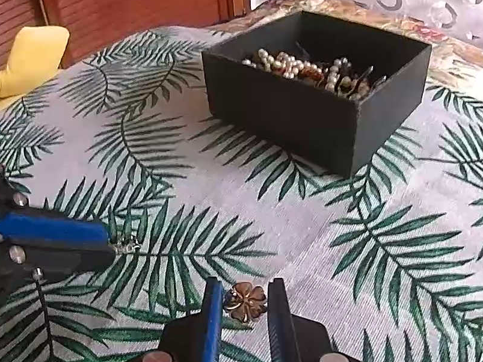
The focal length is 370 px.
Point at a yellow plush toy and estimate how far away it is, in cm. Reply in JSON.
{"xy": [37, 50], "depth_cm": 56.7}
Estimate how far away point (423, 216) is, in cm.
20.2
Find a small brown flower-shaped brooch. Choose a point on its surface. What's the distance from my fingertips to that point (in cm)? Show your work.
Where the fingertips would meet: at (247, 301), depth ≈ 12.9 cm
Small brown flower-shaped brooch: at (245, 302), depth ≈ 12.7 cm
Ahead = object depth - fingertip depth = 12.7 - 12.9 = -0.2 cm
Right of the fingertips ≈ -0.1 cm
Down from the fingertips ≈ 0.0 cm
Distance = sqrt(ahead^2 + right^2 + down^2) = sqrt((-0.2)^2 + (-0.1)^2 + 0.0^2) = 0.2 cm
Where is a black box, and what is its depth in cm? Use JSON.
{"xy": [335, 131], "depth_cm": 21.1}
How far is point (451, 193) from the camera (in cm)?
21.3
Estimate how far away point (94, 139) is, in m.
0.288
